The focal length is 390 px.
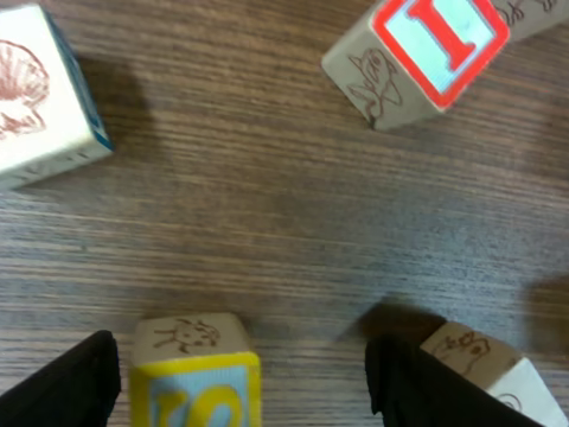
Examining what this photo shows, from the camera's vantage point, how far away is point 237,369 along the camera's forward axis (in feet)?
0.288

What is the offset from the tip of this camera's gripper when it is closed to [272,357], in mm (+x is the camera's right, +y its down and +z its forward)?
(5, 12, 29)

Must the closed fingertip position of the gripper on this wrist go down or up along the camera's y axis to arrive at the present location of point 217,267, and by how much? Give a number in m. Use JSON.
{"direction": "up", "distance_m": 0.018}

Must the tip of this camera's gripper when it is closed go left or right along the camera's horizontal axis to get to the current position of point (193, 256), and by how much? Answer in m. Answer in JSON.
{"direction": "left", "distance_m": 0.018}

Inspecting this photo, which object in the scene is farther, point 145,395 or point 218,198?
point 218,198

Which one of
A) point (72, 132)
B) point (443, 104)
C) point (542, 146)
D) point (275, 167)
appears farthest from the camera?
point (542, 146)

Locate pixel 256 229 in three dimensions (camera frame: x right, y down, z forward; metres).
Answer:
(-0.009, 0.005, 0.119)

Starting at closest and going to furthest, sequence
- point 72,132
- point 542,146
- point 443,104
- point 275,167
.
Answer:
point 72,132
point 443,104
point 275,167
point 542,146

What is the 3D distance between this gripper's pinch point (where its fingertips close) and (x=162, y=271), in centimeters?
3.6

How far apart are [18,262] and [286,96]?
9.2 centimetres

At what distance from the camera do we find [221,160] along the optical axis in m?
0.115

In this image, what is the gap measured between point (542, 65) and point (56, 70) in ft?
0.513

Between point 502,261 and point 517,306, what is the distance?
1.9cm

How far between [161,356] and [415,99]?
0.088m

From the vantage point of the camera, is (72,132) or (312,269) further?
(312,269)

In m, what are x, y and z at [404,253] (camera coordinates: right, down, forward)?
(0.040, 0.013, 0.134)

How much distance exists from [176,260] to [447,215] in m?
0.093

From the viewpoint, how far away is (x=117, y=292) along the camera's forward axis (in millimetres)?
109

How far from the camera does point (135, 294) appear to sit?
0.362ft

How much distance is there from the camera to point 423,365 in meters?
0.076

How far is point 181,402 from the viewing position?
0.084 m

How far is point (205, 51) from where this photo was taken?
0.112m

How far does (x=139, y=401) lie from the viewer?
0.268 feet

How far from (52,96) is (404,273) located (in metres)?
0.115

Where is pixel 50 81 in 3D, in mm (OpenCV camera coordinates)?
(-47, -27, 73)

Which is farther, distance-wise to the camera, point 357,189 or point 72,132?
point 357,189

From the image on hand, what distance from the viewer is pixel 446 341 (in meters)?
0.130
